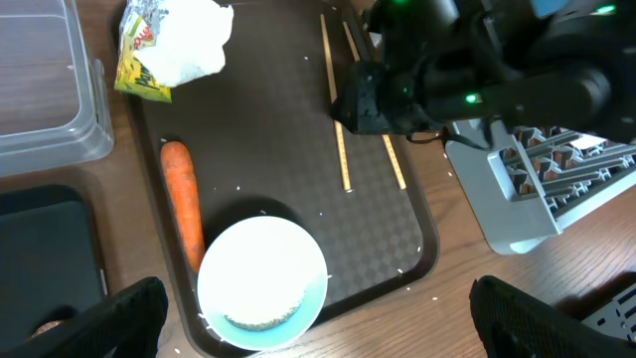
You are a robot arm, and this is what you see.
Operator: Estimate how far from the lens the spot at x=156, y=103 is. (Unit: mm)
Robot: 351 millimetres
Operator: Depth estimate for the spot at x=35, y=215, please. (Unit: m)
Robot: 0.298 metres
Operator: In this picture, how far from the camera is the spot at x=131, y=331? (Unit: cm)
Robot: 7.9 centimetres
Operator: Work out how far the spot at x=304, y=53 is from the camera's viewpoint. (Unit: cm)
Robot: 41.7 centimetres
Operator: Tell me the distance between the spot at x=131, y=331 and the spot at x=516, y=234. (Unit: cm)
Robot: 42.6 centimetres
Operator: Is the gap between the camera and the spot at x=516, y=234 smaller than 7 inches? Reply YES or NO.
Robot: NO
